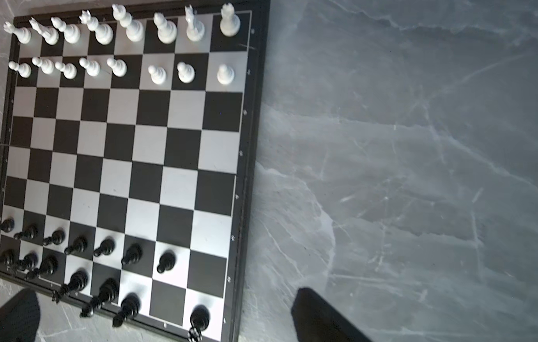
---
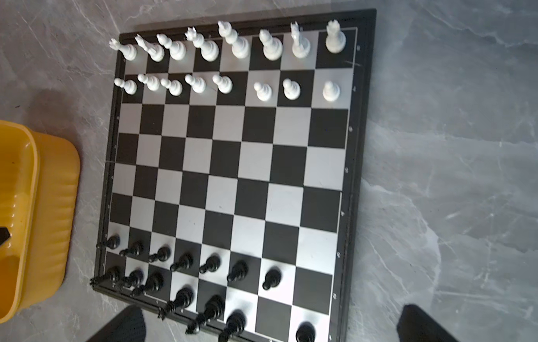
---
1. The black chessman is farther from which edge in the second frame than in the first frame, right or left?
left
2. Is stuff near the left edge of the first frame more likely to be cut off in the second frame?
no
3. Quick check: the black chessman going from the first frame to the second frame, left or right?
right
